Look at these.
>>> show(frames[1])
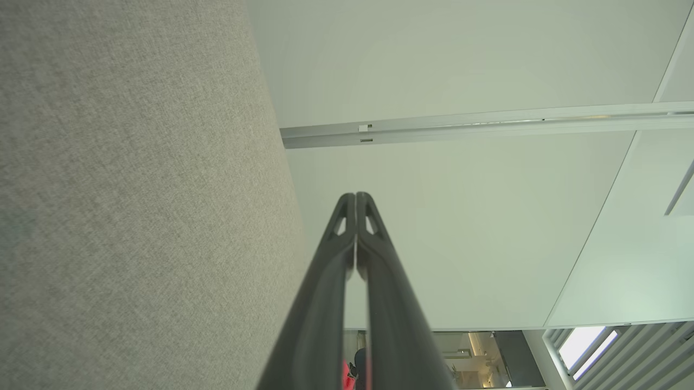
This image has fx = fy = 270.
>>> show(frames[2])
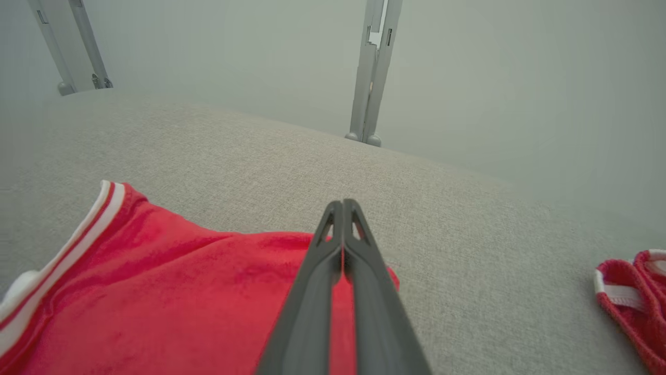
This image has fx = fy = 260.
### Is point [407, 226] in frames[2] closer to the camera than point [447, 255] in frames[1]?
Yes

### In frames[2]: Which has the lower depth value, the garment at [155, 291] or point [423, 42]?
garment at [155, 291]

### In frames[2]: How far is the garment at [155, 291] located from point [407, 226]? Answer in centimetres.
20

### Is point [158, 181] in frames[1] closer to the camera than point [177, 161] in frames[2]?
Yes

